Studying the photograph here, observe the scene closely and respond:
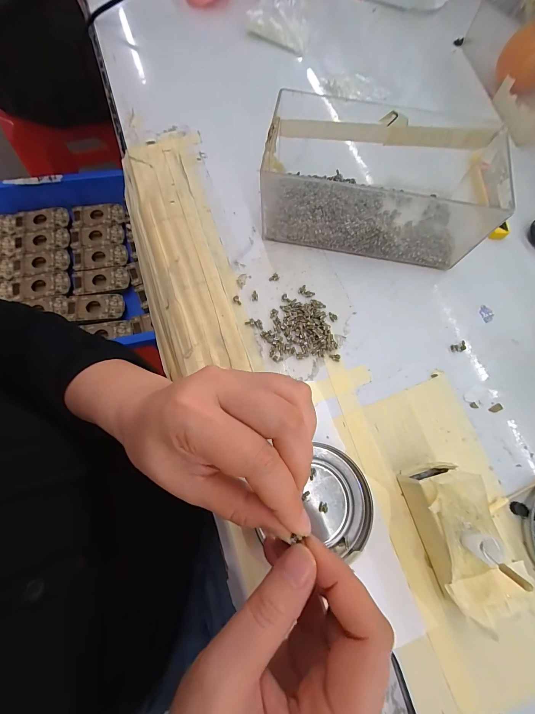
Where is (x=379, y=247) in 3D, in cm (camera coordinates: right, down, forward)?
(9.8, -9.5, 26.2)

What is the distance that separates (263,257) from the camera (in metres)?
0.276

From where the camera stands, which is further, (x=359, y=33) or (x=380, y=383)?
(x=359, y=33)

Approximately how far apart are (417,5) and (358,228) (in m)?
0.391

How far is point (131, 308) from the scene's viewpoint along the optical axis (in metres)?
0.555

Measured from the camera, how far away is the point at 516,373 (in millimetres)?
245

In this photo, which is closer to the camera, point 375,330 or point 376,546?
point 376,546

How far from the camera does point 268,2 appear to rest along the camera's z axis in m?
0.355

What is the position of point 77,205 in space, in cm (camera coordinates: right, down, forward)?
(-38.4, -30.8, 60.9)

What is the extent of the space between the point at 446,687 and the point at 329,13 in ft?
2.218

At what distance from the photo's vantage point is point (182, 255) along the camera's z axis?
264mm

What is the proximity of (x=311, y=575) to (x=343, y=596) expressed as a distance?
14mm

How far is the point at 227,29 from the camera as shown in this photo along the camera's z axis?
0.378 m

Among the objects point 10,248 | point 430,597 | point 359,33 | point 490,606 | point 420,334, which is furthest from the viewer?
point 10,248

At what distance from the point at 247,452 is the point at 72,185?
2.304 ft

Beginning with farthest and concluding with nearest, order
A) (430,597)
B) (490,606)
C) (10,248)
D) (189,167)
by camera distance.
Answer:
(10,248)
(189,167)
(430,597)
(490,606)

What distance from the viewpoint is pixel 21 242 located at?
580 mm

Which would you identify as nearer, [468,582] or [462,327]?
[468,582]

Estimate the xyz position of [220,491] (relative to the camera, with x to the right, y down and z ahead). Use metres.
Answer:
(-0.023, 0.066, 0.148)

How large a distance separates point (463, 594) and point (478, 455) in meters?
0.096

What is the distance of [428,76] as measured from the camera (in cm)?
37.3

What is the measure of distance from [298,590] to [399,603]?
11.6 cm

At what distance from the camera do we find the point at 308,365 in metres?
0.243
